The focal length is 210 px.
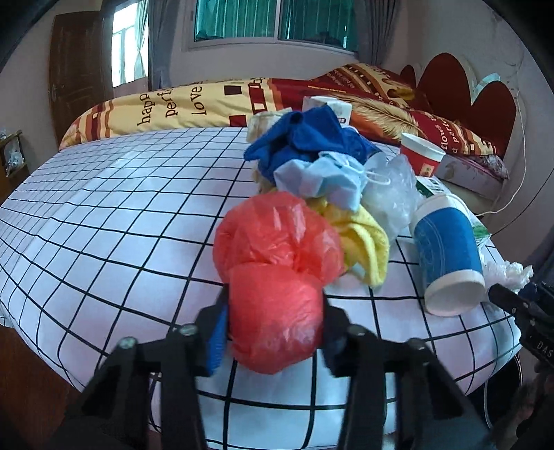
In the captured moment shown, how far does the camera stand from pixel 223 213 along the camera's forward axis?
211 mm

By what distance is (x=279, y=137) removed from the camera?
0.507 ft

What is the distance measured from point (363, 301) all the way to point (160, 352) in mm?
132

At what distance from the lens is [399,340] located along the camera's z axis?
11.3 centimetres

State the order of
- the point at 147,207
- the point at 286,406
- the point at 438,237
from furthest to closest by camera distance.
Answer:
the point at 147,207, the point at 438,237, the point at 286,406

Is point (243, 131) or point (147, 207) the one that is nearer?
point (147, 207)

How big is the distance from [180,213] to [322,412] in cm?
21.2

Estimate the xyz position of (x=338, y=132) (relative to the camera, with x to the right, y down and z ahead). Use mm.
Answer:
(55, -85, 151)

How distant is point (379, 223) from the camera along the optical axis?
15.5 cm

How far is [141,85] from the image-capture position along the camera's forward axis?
1.725 metres

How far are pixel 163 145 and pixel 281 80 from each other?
0.789m

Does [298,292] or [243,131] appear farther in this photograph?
[243,131]

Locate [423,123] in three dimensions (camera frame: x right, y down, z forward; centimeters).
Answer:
(47.7, -35.6, 46.4)

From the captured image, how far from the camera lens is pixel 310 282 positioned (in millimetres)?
101

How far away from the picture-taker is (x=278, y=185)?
5.51 inches

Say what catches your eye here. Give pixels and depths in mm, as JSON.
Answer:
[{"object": "checked tabletop", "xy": [104, 215], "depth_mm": 200}, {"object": "crumpled red plastic bag", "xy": [277, 277], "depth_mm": 96}]

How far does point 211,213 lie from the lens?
0.211m

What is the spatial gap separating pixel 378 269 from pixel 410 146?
8.66 inches
